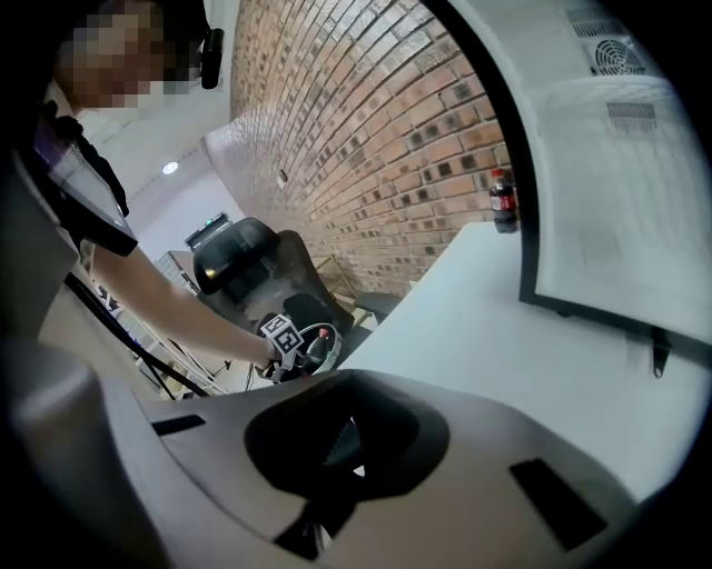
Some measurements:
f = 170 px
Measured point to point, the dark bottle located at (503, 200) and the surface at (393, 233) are 51.2 cm apart.
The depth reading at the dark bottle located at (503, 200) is 27.6 cm.
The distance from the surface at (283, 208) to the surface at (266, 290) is 135.9 cm.
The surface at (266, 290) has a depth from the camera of 62.9 cm.
